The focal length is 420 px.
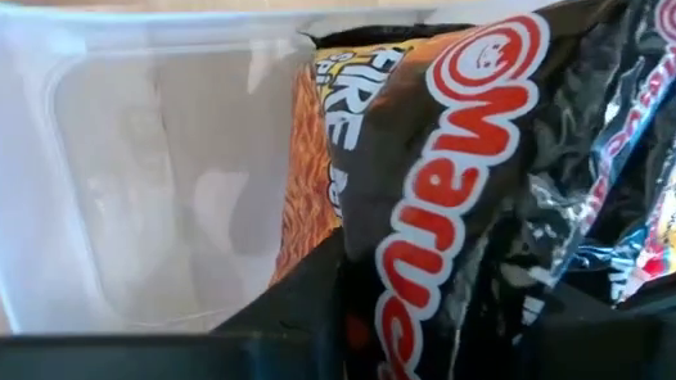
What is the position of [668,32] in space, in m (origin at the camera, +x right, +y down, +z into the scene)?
(0.050, -0.024, 0.060)

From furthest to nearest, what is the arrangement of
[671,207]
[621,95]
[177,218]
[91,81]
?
1. [671,207]
2. [177,218]
3. [91,81]
4. [621,95]

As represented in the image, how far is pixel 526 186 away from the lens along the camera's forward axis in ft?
0.199

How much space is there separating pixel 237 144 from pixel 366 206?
0.369 feet

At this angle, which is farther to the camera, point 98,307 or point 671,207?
point 671,207

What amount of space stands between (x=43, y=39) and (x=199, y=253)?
0.099 meters

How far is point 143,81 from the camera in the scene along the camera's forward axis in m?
0.160

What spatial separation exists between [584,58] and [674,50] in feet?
0.046

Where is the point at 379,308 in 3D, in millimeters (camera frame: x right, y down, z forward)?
(7, 21, 73)

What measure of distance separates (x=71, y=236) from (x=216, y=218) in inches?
2.18

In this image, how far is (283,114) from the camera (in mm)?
180

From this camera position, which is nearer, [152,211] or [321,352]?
[321,352]

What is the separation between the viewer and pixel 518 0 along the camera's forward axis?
0.198m

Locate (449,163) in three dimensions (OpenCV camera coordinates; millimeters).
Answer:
(18, -4, 68)

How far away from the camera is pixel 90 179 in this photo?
0.164 meters

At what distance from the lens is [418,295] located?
2.66 inches

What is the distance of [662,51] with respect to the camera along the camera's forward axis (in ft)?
0.198

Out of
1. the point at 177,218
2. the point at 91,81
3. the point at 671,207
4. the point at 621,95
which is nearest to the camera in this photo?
the point at 621,95

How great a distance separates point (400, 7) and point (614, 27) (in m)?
0.136

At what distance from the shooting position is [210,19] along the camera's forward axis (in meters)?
0.162

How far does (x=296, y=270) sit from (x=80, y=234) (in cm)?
12.9

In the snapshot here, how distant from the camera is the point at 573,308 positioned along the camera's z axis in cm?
6.2

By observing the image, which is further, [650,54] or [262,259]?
[262,259]
